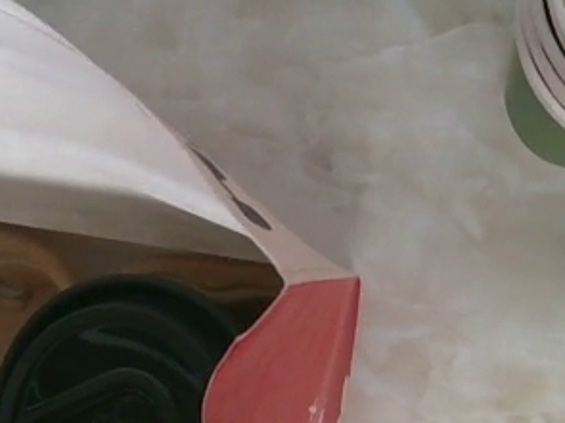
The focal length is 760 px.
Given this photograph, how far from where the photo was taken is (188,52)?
1.161ft

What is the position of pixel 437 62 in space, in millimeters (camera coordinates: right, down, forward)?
(68, -66, 339)

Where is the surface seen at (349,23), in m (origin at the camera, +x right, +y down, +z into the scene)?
(0.030, -0.086, 0.345)

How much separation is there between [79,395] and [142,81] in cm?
18.5

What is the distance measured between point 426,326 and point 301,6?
0.15 meters

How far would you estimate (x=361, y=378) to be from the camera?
0.33m

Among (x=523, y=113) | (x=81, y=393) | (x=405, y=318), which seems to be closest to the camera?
(x=81, y=393)

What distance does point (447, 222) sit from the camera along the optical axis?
333 mm

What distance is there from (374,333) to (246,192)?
0.278ft

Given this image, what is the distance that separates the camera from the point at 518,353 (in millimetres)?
325

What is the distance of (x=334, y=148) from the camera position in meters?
0.34

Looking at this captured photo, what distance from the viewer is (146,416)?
8.39 inches

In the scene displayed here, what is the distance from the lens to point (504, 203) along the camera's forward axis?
13.02 inches

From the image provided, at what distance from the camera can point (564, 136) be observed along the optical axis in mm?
264

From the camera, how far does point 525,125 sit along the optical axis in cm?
30.3

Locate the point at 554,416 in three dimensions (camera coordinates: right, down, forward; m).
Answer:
(0.111, 0.084, 0.322)

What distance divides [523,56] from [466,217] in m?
0.11

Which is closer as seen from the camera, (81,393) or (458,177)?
(81,393)

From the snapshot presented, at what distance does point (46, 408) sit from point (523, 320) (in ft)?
0.67

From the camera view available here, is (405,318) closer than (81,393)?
No

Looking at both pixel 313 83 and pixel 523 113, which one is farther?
pixel 313 83

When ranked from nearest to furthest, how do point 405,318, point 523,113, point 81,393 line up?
point 81,393 → point 523,113 → point 405,318
